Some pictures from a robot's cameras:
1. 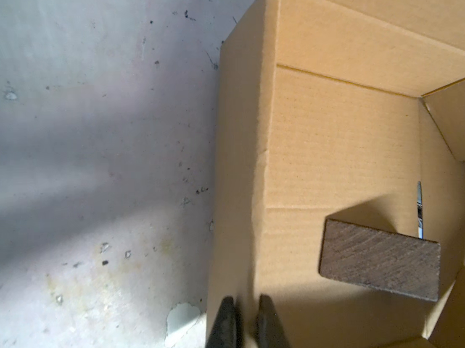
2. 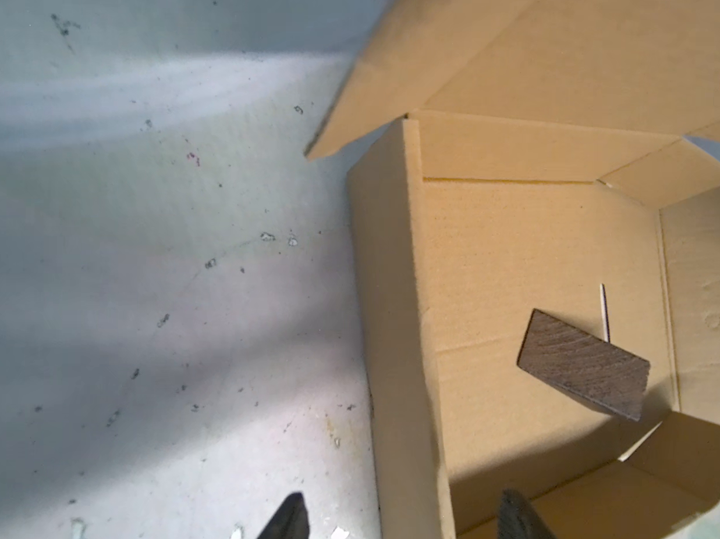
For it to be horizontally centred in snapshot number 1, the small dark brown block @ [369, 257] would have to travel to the left.
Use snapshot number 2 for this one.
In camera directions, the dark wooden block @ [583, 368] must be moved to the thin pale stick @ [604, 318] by 0.025 m to the right, 0.022 m up and 0.025 m forward.
